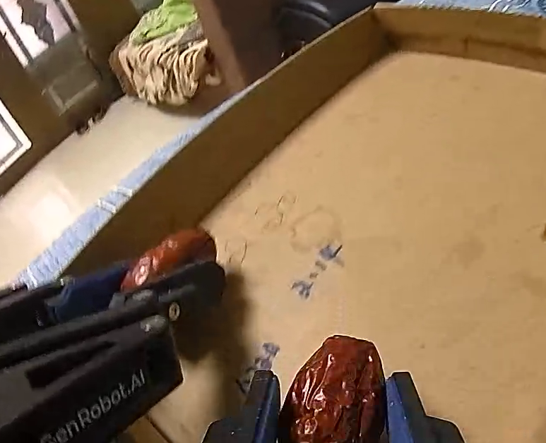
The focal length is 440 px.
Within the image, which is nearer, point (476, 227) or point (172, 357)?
point (172, 357)

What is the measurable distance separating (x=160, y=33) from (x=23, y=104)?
1311mm

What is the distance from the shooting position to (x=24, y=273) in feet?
0.898

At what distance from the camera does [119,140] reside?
8.237ft

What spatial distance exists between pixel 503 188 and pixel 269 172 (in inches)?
4.96

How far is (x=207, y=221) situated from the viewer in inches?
9.25

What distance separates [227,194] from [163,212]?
39mm

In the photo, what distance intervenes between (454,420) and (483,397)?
0.012m

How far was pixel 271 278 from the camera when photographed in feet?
0.616

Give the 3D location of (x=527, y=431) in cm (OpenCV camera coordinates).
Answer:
(7.8, 6.4, 10.5)

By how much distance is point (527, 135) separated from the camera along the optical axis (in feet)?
0.637

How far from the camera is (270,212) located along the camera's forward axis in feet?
0.717

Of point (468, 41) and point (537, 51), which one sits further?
point (468, 41)

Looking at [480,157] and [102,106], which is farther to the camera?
[102,106]

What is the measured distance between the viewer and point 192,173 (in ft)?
0.770

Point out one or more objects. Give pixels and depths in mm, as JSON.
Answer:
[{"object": "wrinkled date", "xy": [332, 405], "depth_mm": 102}]

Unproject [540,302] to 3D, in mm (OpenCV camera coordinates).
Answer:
(96, 27, 133)

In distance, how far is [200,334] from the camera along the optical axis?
181 mm
